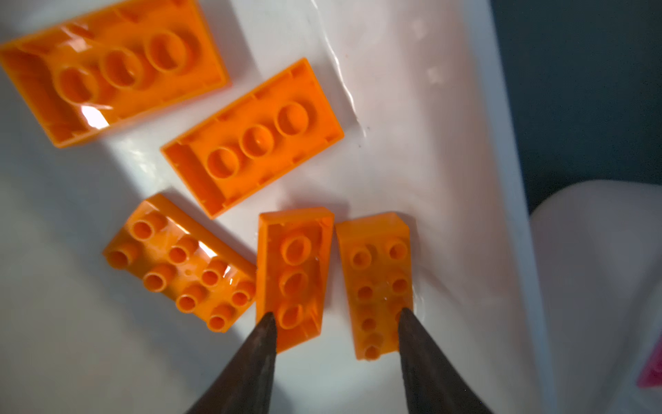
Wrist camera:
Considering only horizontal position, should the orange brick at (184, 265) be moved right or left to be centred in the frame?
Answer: right
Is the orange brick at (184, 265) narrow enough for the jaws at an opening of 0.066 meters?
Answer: Yes.
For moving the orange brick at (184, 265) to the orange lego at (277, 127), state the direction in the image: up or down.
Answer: up
